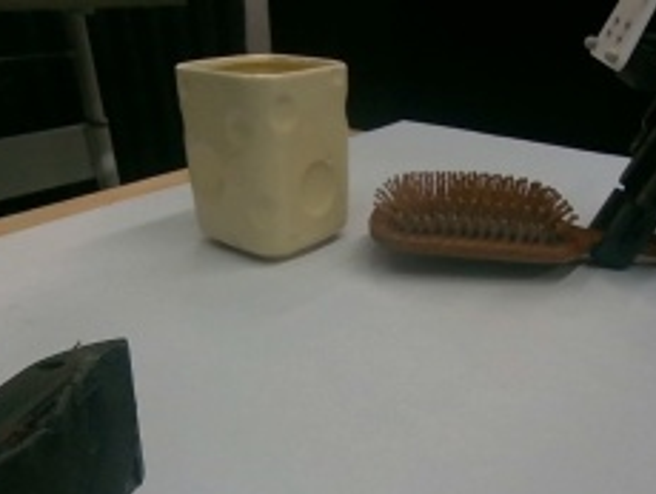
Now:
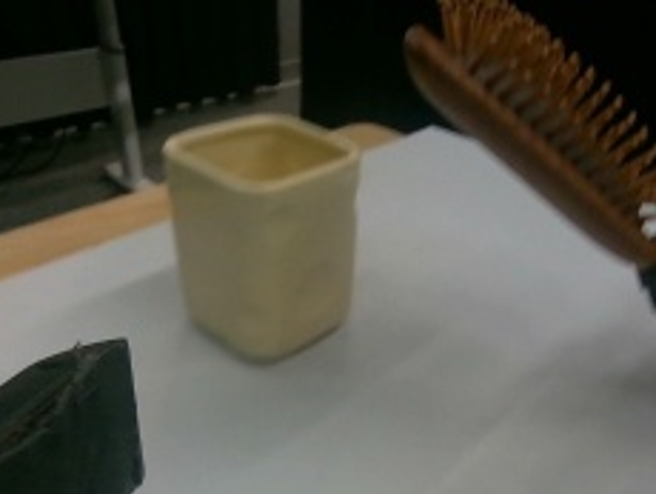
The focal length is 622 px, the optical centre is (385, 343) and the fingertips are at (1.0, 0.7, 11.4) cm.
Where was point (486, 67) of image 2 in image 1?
out of view
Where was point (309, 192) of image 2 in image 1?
[306, 86]
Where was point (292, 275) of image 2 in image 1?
[295, 167]
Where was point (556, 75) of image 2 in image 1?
out of view
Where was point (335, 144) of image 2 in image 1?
[320, 61]
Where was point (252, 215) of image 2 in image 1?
[259, 102]
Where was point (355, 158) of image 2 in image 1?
[340, 67]
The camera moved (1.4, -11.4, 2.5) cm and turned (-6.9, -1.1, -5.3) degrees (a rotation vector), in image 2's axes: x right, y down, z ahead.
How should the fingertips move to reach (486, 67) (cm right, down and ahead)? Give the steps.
Match in image 1: out of view, so can't triangulate
Depth ≈ 22.5 cm
Right of the camera = (x − centre x) × depth / focal length = (486 − 385) × 22.5 / 622 = 3.7 cm
Down from the camera = (y − centre y) × depth / focal length = (67 − 343) × 22.5 / 622 = -10.0 cm
Offset = (right, down, depth) − fingertips = (3.7, -10.0, 22.5) − (1.0, 0.7, 11.4) = (2.7, -10.7, 11.1) cm
If I closed now, would that point be between the fingertips? no
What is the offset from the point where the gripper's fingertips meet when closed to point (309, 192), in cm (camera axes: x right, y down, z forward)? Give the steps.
Match in image 1: (306, 86)
Lens distortion: small
Corrected for the turn = (306, 86) rotated by (6.9, 1.1, 5.3) degrees = (343, -12)
Parallax in y = -12 − 192 = -204 px
Pixels from centre = -12 − 343 = -355 px
Depth = (focal length × move down − pixels from centre × move ahead) / parallax = (622 × (-11.4) − (-355) × 2.5) / (-204) = (-7090.8 − (-887.5)) / (-204) = -6203.3 / (-204) = 30.4 cm
Right of the camera = (x − centre x) × depth / focal length = (309 − 385) × 30.4 / 622 = -3.7 cm
Down from the camera = (y − centre y) × depth / focal length = (192 − 343) × 30.4 / 622 = -7.4 cm
Offset = (right, down, depth) − fingertips = (-3.7, -7.4, 30.4) − (1.0, 0.7, 11.4) = (-4.7, -8.1, 19.0) cm
If I closed now, would that point be between the fingertips? no
